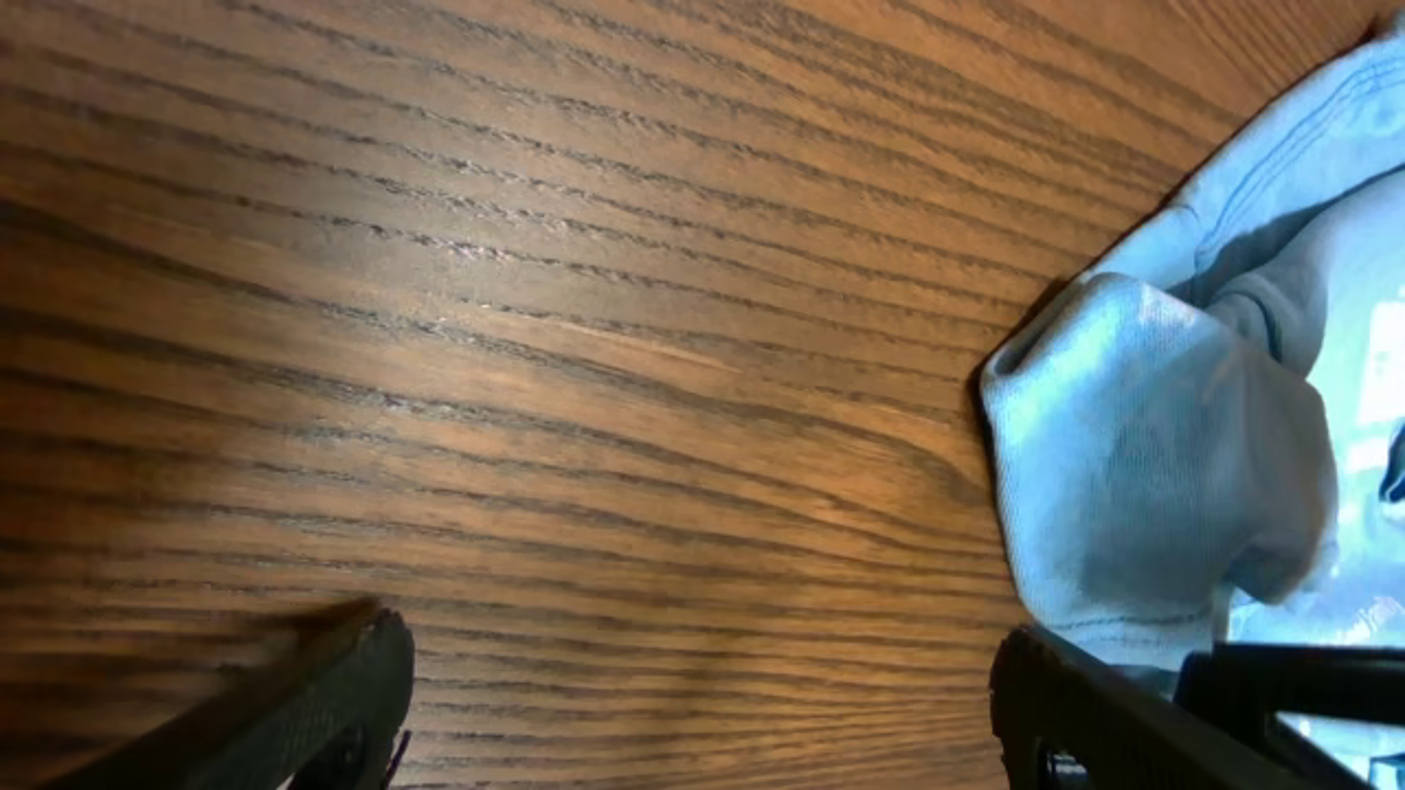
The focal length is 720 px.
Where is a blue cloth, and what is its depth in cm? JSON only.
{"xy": [1158, 413], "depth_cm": 16.0}
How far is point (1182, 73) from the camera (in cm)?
19.0
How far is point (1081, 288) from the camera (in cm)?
16.1
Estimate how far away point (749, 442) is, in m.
0.127
